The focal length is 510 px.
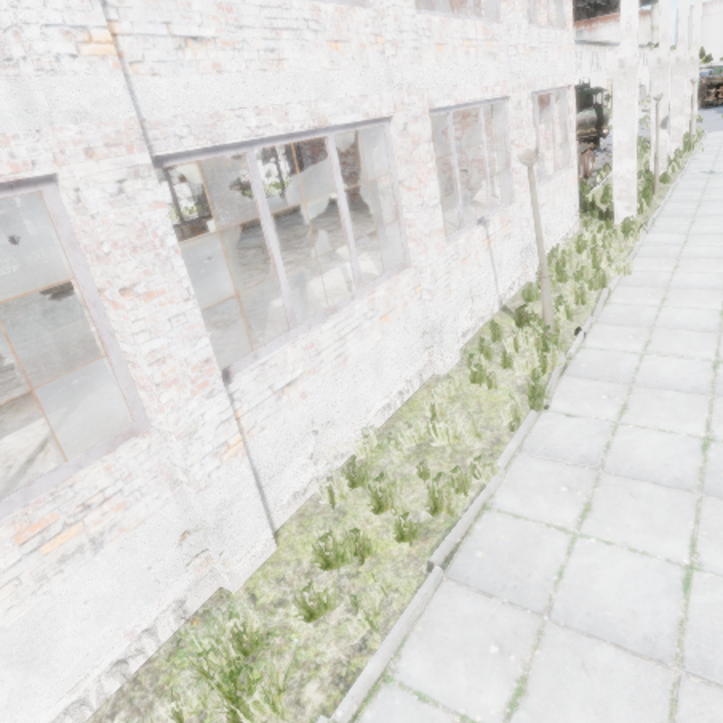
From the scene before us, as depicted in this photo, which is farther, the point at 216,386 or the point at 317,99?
the point at 317,99

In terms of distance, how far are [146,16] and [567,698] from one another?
20.2 ft

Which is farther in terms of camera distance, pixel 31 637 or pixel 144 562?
pixel 144 562

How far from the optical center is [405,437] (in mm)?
6867

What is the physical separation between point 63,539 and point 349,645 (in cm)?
245

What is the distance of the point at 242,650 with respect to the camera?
4.73 m

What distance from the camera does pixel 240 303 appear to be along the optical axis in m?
10.1

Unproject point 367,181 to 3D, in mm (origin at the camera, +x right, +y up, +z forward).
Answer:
(252, 6649, 18269)

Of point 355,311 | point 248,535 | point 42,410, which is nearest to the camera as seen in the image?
point 248,535

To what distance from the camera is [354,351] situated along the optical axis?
6795mm

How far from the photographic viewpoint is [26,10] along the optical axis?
10.8 ft

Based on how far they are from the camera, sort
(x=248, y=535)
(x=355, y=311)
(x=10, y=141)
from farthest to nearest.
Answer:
(x=355, y=311) > (x=248, y=535) > (x=10, y=141)

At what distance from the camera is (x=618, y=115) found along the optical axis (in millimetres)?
13142

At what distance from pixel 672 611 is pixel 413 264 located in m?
5.36

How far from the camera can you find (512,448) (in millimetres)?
6277

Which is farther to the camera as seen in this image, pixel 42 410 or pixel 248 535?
pixel 42 410

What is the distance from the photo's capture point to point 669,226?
1340 centimetres

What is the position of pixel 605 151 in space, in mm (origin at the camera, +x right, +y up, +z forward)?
(15018, 12947, 29044)

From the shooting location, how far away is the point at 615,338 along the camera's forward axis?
8406mm

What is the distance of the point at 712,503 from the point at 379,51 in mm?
6575

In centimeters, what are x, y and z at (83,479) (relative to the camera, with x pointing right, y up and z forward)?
(-213, -88, 432)

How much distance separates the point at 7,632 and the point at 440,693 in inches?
125

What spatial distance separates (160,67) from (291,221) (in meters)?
13.7
